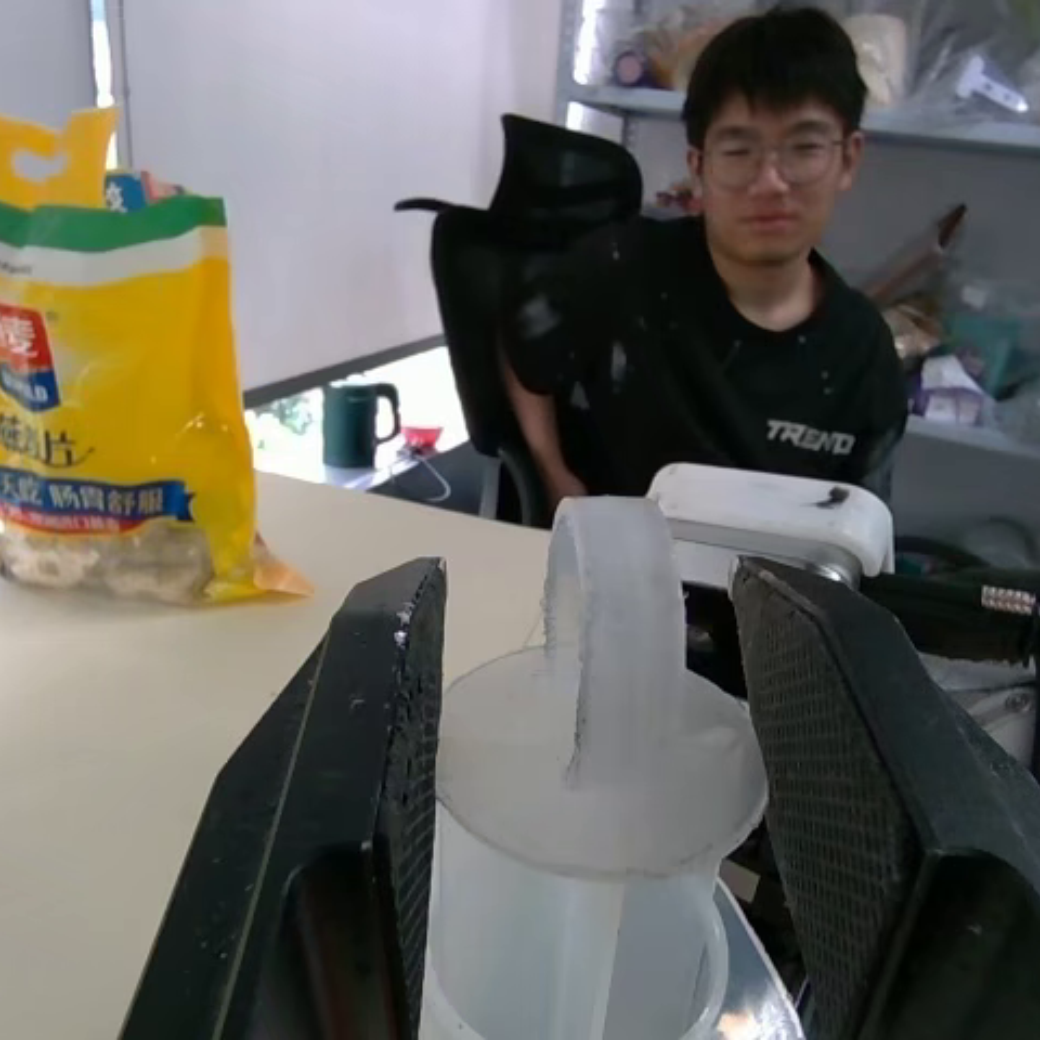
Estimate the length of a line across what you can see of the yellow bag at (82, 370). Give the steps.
Actual size ~ 27.8 cm
Opposite edges: (27, 121), (133, 599)
Size in the image = sqrt((133 - 27)**2 + (599 - 121)**2) = 490 px
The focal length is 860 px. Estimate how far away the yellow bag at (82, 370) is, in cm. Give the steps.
Depth = focal length * actual size / size in the image = 860 * 27.8 / 490 = 48.8 cm
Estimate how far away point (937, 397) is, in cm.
146.3
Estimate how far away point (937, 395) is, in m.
1.463
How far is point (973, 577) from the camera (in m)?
0.149
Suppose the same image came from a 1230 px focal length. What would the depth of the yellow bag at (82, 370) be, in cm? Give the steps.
Depth = focal length * actual size / size in the image = 1230 * 27.8 / 490 = 69.8 cm
